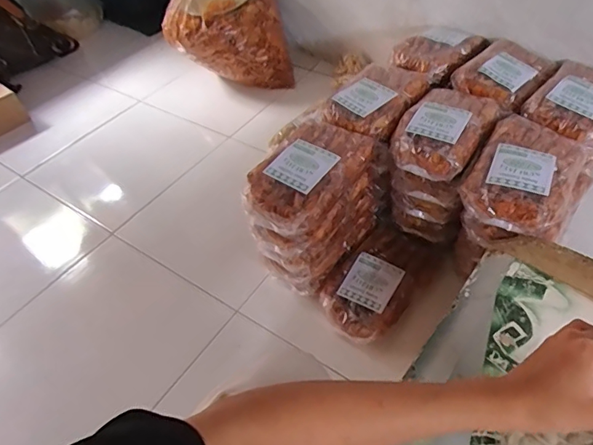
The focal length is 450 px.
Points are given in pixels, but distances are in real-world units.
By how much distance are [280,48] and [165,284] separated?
0.76 metres

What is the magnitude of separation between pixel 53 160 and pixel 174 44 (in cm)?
49.4

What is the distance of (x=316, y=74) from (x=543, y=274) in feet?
3.24

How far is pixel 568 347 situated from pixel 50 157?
1.45 meters

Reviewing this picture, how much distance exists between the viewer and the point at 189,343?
112.0cm

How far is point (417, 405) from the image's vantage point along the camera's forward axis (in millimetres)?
343

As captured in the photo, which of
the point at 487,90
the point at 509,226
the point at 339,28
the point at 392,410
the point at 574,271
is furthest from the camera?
the point at 339,28

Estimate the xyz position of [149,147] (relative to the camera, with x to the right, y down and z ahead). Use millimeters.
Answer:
(-519, -279, 1691)

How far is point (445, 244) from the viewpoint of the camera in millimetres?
887

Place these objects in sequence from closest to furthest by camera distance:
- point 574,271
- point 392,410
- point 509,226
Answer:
point 392,410 < point 574,271 < point 509,226

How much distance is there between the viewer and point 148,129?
1583mm

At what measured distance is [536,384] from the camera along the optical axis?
33.0 centimetres

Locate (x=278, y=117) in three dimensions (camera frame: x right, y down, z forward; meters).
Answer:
(-0.051, -0.328, 1.389)

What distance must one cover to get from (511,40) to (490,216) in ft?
1.70

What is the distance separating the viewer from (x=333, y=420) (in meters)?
0.34

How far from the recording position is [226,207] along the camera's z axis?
143.5cm

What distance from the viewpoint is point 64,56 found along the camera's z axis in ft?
5.83

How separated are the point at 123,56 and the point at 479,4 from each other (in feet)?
4.53

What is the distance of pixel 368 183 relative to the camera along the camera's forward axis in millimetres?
859

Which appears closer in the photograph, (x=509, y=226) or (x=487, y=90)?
(x=509, y=226)

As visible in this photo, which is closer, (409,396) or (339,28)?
(409,396)

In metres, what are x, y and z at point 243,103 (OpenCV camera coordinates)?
(-0.168, -0.399, 1.493)

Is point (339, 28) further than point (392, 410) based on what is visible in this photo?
Yes
